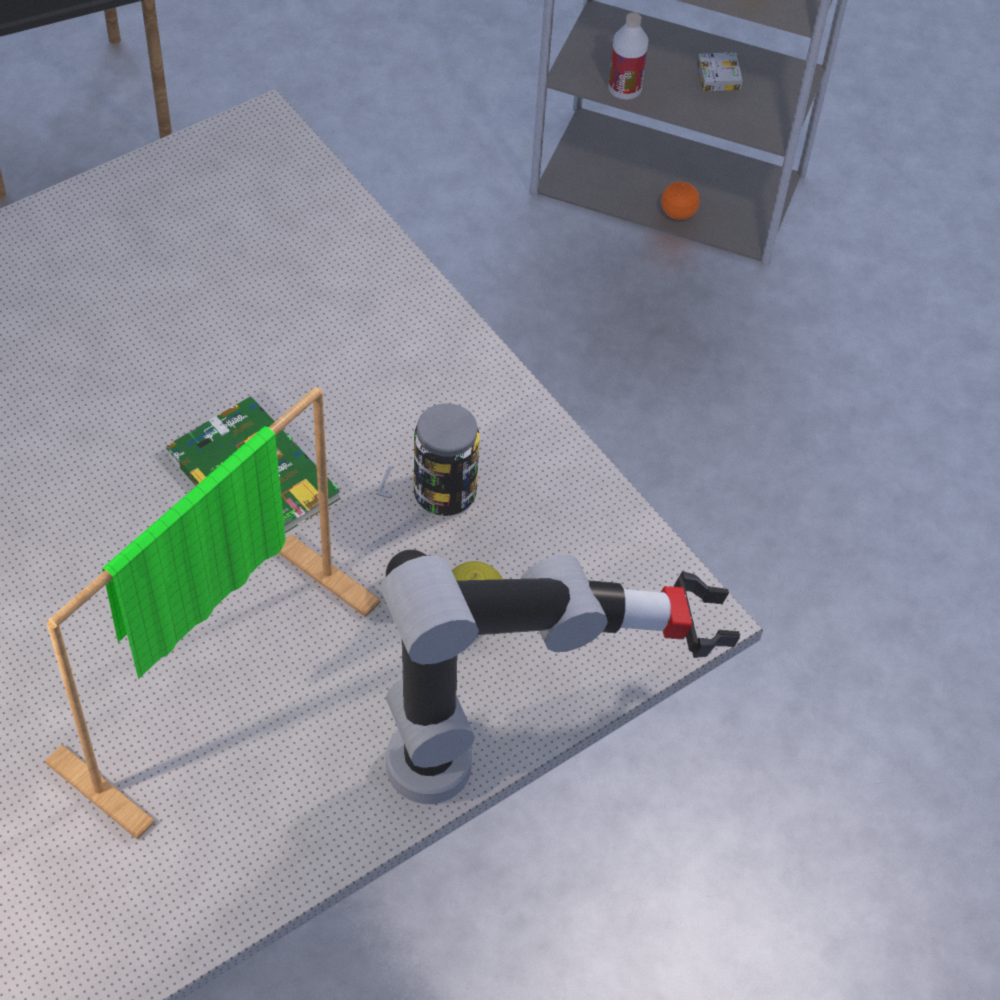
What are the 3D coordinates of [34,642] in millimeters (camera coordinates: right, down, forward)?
(-601, 184, 2498)

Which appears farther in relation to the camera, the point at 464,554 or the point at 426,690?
the point at 464,554

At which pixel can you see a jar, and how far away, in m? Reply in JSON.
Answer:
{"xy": [446, 459], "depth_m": 2.532}

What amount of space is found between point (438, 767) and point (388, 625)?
0.250 m

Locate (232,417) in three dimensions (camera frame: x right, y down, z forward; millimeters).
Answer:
(-373, -115, 2700)

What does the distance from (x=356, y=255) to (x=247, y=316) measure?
0.653 ft

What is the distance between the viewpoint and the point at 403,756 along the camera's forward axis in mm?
2386

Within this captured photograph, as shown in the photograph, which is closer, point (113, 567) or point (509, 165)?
point (113, 567)

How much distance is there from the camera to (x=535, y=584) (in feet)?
7.423

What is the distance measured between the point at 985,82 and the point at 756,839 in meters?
2.066

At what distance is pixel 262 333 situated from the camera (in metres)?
2.815

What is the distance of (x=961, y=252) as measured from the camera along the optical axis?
421.4cm

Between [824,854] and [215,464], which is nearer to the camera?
[215,464]

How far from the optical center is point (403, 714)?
229.1cm

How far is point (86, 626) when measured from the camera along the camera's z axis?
2.516 metres

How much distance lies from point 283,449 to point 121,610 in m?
0.577

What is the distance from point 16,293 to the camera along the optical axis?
9.314ft

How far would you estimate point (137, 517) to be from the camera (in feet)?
8.590
